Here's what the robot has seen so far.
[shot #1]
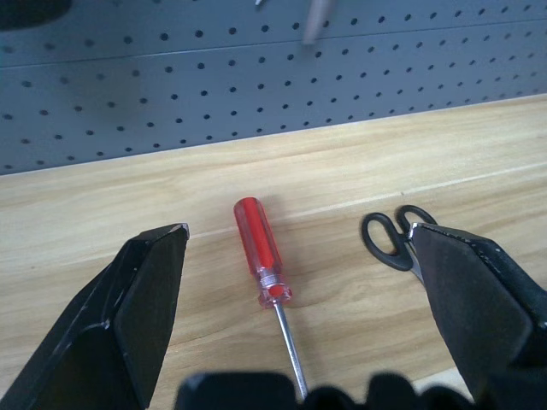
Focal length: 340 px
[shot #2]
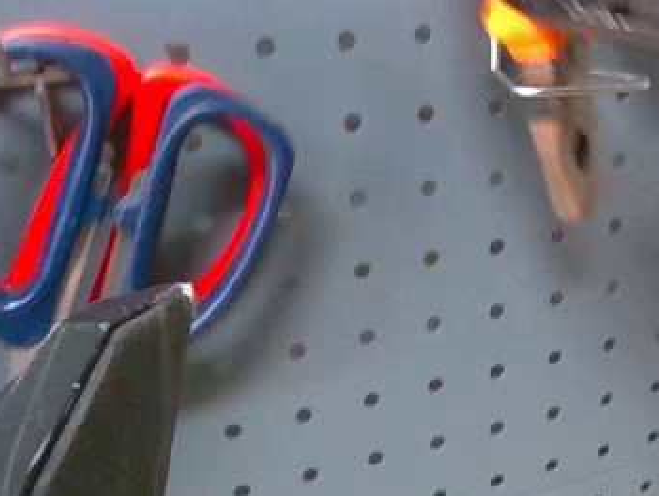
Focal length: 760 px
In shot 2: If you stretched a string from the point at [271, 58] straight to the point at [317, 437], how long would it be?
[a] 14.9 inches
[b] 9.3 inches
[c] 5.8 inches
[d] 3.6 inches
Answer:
[c] 5.8 inches
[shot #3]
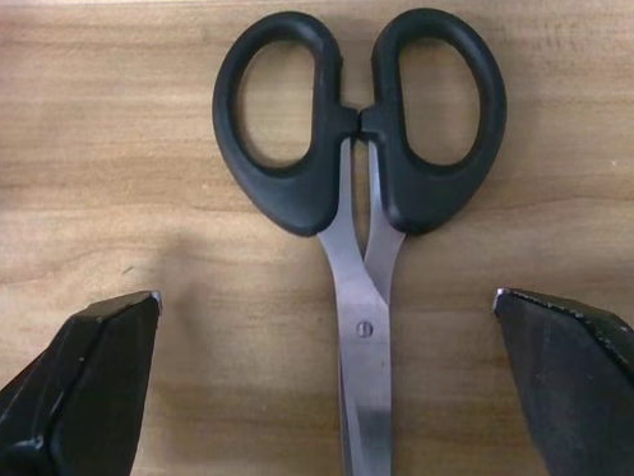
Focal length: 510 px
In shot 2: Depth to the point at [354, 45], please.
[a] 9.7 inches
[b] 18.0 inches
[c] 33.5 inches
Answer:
[a] 9.7 inches
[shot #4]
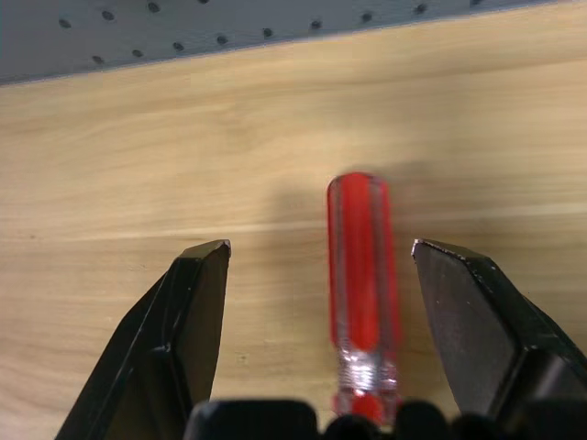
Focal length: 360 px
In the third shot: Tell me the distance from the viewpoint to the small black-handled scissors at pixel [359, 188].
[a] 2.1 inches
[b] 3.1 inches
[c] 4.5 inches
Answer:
[c] 4.5 inches
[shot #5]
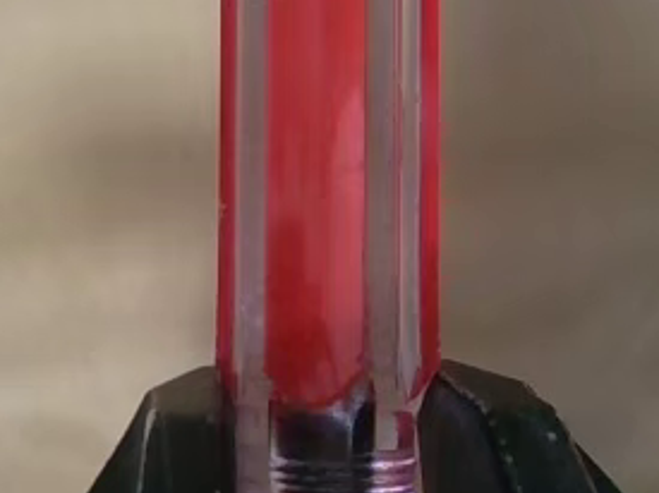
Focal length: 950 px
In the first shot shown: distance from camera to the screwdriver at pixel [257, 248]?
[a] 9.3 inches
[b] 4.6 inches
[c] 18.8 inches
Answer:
[a] 9.3 inches
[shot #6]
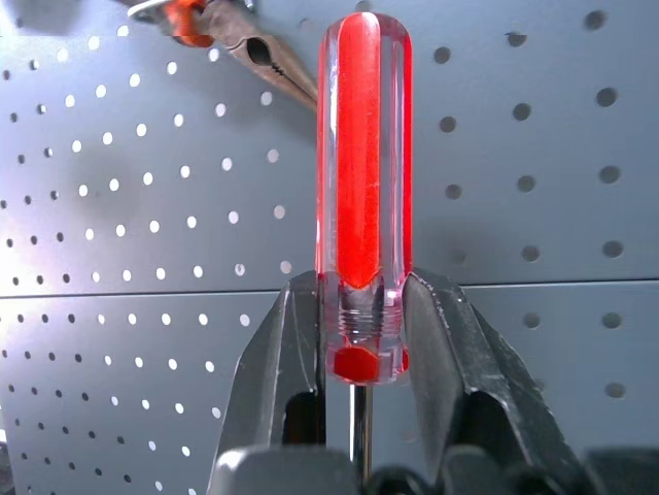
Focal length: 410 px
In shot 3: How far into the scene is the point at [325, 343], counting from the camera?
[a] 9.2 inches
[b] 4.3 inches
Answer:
[b] 4.3 inches
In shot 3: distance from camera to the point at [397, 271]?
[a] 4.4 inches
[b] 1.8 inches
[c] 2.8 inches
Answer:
[a] 4.4 inches
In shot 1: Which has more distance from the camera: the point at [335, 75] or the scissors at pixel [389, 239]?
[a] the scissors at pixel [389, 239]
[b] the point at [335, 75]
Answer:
[b] the point at [335, 75]
